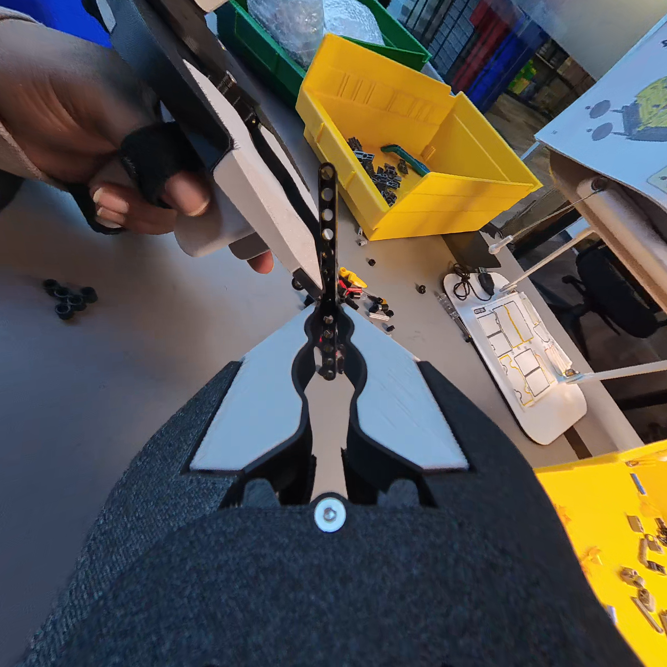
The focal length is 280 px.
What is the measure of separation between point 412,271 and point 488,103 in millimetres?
5225

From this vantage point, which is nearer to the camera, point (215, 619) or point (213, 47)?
point (215, 619)

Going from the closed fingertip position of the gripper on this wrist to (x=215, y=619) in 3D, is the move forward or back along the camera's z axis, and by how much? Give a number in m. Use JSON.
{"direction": "back", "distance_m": 0.113}

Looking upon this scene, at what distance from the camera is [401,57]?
42.3 centimetres

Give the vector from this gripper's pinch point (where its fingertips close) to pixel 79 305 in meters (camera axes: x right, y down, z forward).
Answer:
(-0.154, -0.002, 0.017)

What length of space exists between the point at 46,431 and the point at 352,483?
0.583ft

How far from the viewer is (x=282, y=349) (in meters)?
0.100

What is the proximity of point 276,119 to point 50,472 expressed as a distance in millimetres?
428

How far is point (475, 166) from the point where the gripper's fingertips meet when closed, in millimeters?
467

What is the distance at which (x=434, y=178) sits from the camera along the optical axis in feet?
0.852

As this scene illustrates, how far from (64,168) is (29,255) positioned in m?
0.072

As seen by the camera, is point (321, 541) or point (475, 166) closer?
point (321, 541)

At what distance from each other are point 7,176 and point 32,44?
0.113 metres

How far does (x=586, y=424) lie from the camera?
0.363 metres

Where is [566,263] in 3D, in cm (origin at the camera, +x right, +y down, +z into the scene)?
(219.6, -66.2, 263.4)

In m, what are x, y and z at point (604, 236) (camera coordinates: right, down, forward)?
(0.243, -0.087, 0.251)

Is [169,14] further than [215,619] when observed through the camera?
Yes

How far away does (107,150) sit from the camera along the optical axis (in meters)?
0.137

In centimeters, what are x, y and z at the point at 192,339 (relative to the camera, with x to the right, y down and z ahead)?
(-9.9, 0.4, 19.6)

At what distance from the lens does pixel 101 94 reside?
11.4cm

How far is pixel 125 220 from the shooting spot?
0.518ft

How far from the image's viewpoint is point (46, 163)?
0.456 ft

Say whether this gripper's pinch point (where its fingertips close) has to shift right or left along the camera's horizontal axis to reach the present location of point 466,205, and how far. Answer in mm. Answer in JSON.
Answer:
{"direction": "right", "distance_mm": 169}

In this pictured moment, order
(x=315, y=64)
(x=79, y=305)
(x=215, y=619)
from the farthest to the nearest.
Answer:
(x=315, y=64)
(x=79, y=305)
(x=215, y=619)

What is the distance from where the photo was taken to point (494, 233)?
1.691 ft

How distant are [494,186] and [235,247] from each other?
1.068ft

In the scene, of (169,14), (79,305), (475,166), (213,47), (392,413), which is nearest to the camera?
(392,413)
